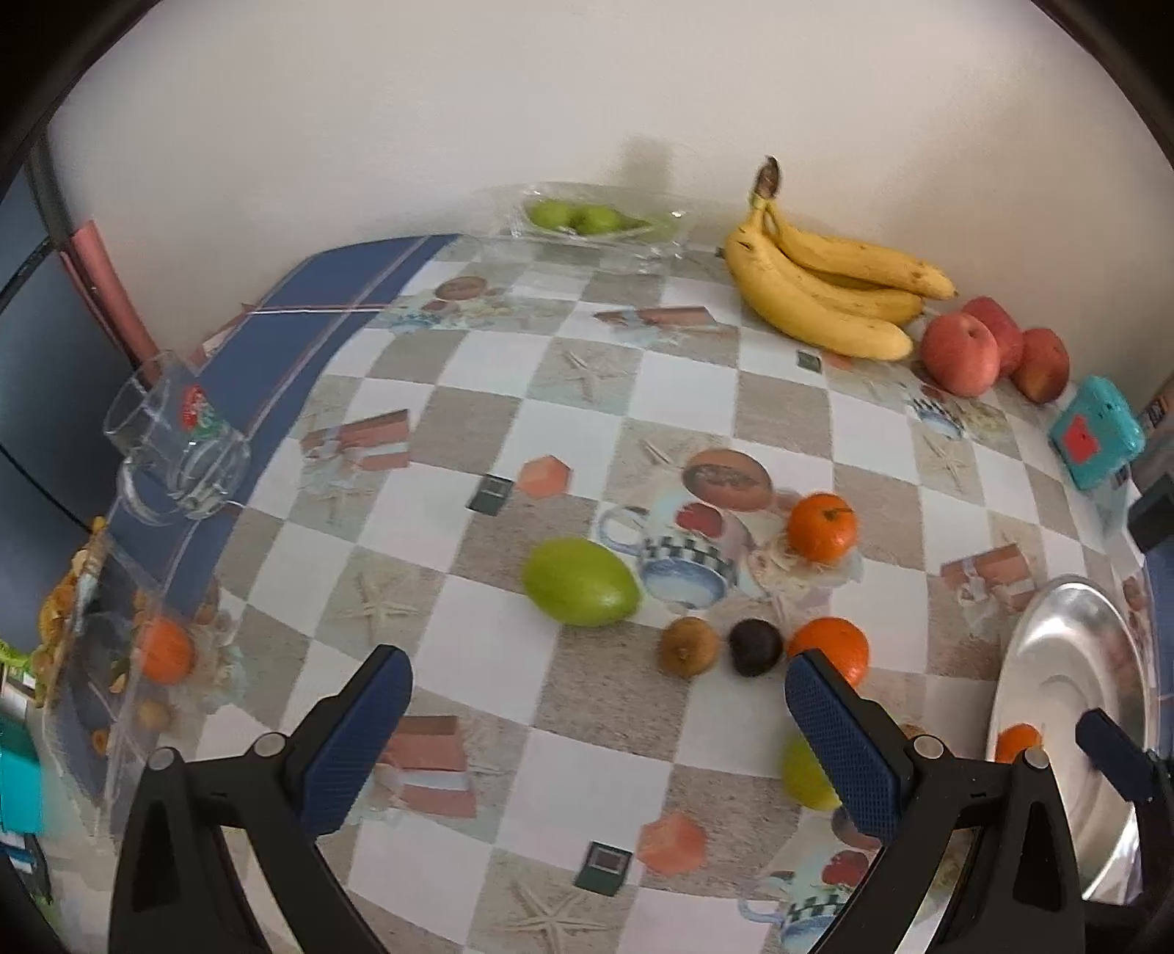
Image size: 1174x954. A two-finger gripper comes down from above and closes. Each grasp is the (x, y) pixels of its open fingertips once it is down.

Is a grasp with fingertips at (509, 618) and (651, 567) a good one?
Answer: Yes

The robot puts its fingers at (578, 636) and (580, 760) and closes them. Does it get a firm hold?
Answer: No

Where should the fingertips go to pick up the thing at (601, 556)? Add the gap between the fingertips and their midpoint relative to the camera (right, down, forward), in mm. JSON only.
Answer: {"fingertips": [[533, 629], [624, 556]], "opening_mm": 56, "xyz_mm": [-7, 35, 211]}

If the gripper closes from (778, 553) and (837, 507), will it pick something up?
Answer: Yes

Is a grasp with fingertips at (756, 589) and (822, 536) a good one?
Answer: No

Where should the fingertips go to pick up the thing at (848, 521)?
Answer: [[775, 501], [855, 571]]

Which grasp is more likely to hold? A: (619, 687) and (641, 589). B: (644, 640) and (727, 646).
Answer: B

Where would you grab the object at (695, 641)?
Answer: [[673, 701], [697, 602]]

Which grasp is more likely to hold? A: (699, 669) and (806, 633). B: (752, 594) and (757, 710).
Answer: B

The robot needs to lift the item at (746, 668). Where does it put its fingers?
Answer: [[721, 609], [781, 688]]

